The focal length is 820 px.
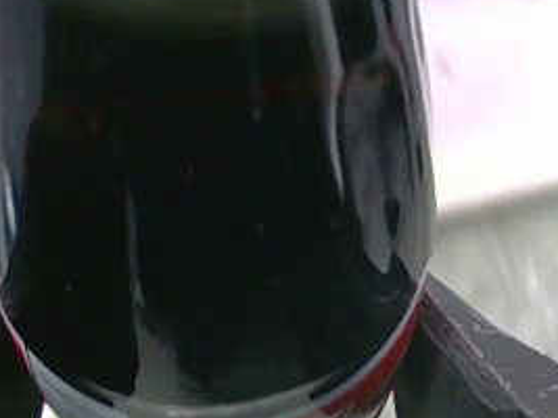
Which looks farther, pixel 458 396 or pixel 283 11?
pixel 458 396

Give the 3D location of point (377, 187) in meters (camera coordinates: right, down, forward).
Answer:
(0.011, -0.002, 0.089)

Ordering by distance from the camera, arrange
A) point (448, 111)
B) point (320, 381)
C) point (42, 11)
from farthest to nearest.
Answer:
point (448, 111) > point (320, 381) > point (42, 11)

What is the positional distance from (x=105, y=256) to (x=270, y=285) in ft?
0.056

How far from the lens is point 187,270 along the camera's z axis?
0.082 meters

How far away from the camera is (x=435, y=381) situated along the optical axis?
11.1 centimetres

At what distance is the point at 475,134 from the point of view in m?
0.573

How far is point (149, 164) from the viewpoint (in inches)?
3.00

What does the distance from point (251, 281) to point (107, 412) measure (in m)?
0.028

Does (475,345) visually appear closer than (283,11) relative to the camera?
No

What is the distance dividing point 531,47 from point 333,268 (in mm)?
570

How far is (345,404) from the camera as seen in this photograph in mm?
102

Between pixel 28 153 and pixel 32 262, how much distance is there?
0.55 inches

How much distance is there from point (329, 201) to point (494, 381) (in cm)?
2.8

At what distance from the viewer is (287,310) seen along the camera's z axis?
87 millimetres

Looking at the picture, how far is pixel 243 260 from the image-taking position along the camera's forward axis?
8.2cm

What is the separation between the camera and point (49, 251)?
0.279 ft

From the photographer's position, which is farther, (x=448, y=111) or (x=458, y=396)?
(x=448, y=111)

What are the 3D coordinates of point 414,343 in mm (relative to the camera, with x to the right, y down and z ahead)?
(20, 20, 123)

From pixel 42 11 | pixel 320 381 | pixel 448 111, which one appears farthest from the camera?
pixel 448 111

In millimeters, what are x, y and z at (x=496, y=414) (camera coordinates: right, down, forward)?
(21, 20, 82)

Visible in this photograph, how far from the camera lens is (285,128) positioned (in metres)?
0.077

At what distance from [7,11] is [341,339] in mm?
50
